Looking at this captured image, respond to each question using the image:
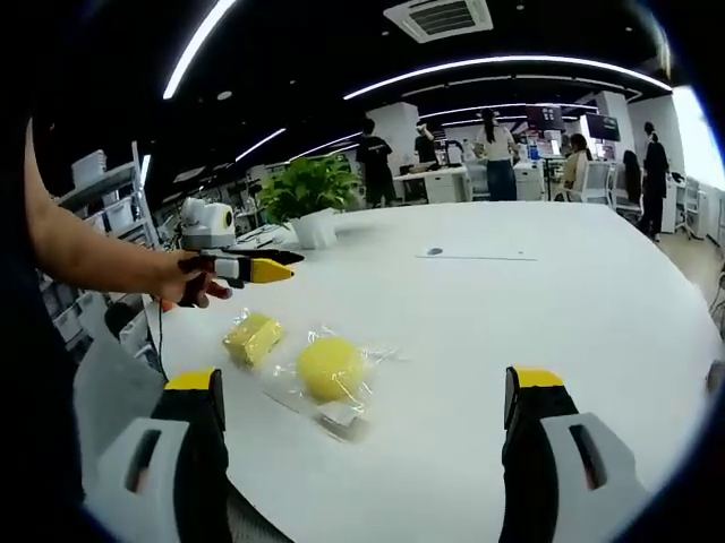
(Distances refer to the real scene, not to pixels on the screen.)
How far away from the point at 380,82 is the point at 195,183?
4.94m

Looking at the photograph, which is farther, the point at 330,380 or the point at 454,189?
the point at 454,189

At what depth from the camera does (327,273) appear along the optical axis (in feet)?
2.01

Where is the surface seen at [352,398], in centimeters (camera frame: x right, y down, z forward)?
(-1.4, 15.4, 24.8)

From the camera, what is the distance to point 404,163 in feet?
17.77

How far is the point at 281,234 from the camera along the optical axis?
127.0 centimetres

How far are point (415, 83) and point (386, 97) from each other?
2.858 feet

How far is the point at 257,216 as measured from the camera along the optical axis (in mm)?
5270

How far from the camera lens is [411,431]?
19.4cm

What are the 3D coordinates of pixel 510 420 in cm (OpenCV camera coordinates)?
(5.8, 6.1, 6.7)

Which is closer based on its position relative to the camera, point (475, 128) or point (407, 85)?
point (407, 85)

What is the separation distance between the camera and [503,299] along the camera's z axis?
34.2 cm

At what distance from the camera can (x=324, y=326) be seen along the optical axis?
0.40 metres

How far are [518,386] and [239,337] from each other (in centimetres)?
38.8

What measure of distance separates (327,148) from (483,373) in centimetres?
624.5

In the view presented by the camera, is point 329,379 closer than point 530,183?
Yes

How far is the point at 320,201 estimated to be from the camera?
2.525ft

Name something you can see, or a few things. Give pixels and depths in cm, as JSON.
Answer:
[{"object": "squarish block", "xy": [253, 337], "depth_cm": 34.1}, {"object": "round block", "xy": [330, 368], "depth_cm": 25.4}, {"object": "white table", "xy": [544, 306], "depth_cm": 29.2}, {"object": "potted plant", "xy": [312, 198], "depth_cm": 75.7}]
